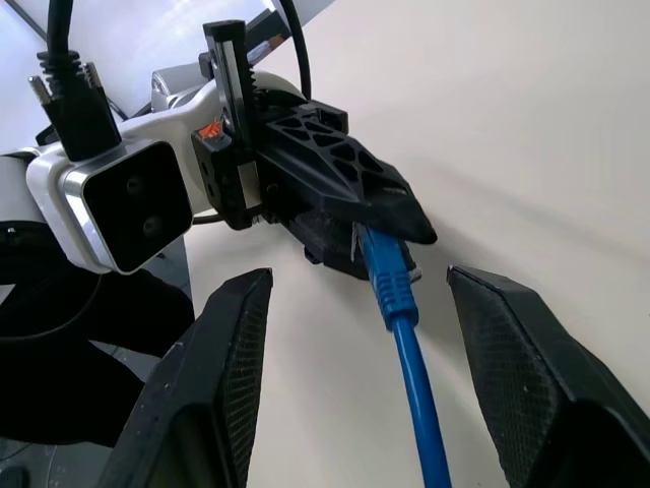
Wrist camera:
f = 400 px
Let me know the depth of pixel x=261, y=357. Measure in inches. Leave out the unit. 3.5
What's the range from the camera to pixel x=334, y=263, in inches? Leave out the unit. 6.0
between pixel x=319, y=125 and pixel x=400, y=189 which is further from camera pixel x=319, y=125
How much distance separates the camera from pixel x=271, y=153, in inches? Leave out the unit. 5.8
